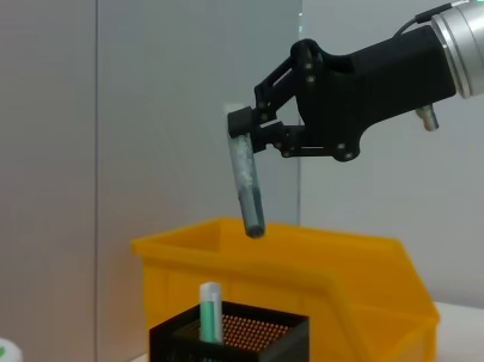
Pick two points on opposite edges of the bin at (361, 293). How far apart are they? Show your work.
Physical span ≈ 24.1 cm
Opposite edges: (145, 286), (437, 324)
Span in pixels = √((437 − 145)² + (324 − 286)²) = 294 px
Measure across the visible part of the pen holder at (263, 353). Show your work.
Physical span ≈ 9.7 cm
Opposite edges: (149, 345), (308, 345)
Span in pixels = 308 − 149 = 159 px
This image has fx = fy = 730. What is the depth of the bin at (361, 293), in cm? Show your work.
Depth = focal length × physical span ÷ span in pixels = 730 × 24.1 ÷ 294 = 59.8 cm
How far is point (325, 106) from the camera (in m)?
0.46
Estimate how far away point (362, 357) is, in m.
0.51
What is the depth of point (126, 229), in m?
0.66
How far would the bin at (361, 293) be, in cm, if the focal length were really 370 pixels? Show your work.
Depth = focal length × physical span ÷ span in pixels = 370 × 24.1 ÷ 294 = 30.3 cm
